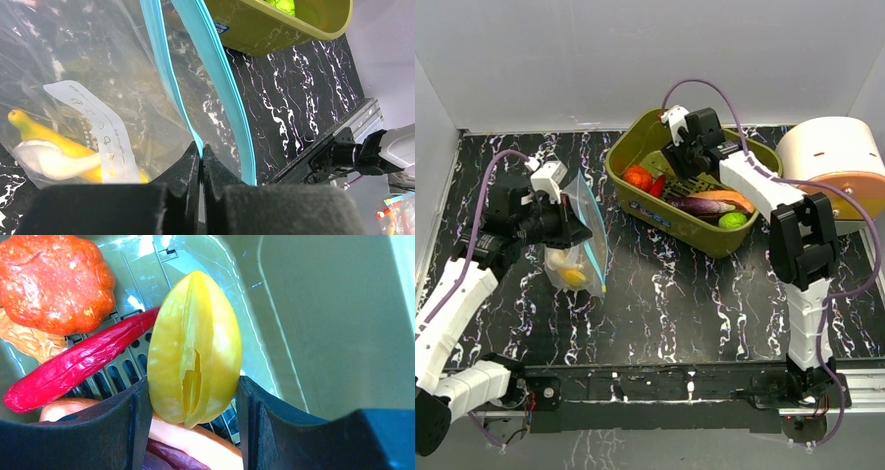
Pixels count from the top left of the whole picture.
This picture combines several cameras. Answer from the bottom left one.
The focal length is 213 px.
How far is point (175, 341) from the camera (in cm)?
11.6
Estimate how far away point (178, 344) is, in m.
0.116
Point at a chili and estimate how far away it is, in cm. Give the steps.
Pixel: (78, 363)
Opposite edges: (76, 344), (93, 373)
Size in the image = sqrt((93 - 76)^2 + (373 - 344)^2) = 34 px
True size ≈ 2.7 cm
Distance from the camera = focal length * true size / size in the image = 213 * 2.7 / 34 = 16.9 cm
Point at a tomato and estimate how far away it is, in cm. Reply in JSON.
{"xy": [56, 281], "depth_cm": 14.7}
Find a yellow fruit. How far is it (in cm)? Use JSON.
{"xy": [195, 343], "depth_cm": 11.4}
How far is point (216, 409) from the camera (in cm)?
13.3
